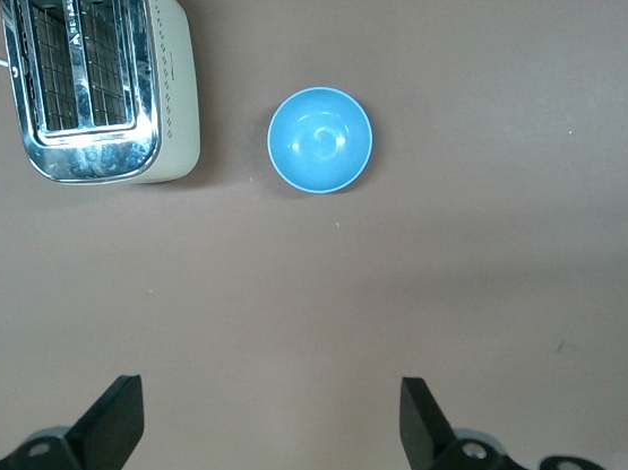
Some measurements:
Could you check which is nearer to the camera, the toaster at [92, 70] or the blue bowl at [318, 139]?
The toaster.

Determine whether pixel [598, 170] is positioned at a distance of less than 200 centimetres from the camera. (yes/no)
Yes.

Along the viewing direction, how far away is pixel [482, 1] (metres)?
0.592 metres.

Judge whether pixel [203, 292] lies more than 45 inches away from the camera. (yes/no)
No.

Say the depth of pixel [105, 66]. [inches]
18.7 inches.

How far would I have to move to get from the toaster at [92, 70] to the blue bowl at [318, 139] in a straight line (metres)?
0.289 metres.

